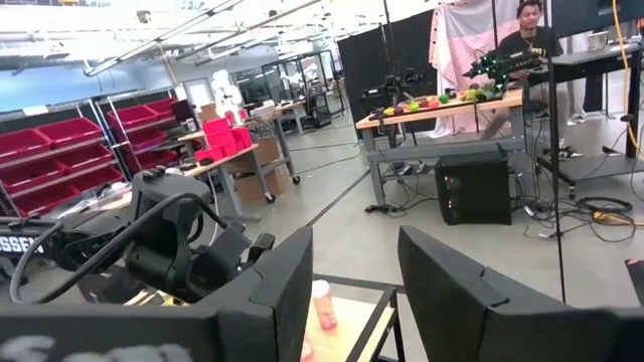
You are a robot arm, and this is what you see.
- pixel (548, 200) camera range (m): 2.32
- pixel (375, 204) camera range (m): 3.26
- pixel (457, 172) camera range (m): 2.36
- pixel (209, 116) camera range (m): 3.57
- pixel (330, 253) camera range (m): 2.61
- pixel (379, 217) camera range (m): 2.97
